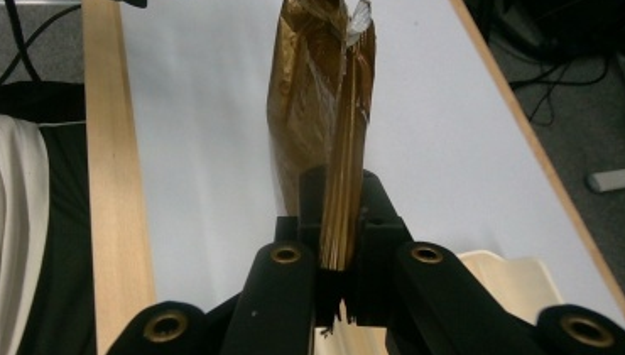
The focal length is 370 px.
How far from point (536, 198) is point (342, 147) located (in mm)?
489

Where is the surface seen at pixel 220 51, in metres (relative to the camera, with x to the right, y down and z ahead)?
(-0.119, -0.162, 0.469)

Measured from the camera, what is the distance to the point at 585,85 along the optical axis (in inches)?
63.88

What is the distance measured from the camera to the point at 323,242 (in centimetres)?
8.2

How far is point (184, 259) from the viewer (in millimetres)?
357

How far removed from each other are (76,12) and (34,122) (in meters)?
0.957

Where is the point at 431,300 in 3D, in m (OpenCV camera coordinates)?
(0.020, 0.020, 0.061)

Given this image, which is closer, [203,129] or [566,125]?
[203,129]

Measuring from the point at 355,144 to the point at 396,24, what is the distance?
1.760 ft

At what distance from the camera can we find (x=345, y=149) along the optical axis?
0.082 m

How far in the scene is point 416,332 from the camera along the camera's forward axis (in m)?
0.068

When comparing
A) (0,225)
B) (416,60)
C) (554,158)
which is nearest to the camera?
(0,225)

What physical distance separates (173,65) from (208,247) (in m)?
0.233

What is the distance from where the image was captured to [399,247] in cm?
7.7

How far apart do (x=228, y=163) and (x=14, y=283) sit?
0.778 ft

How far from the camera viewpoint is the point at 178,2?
48.7 centimetres

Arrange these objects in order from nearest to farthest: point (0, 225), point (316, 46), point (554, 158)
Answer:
point (316, 46) < point (0, 225) < point (554, 158)

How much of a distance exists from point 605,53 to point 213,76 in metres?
1.908

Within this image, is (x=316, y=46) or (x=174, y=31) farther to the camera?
(x=174, y=31)

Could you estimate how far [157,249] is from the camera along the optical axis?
0.355 m

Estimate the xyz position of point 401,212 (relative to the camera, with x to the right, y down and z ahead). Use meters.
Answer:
(0.103, 0.040, 0.430)

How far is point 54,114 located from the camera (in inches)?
18.76

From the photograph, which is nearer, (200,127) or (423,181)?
(200,127)
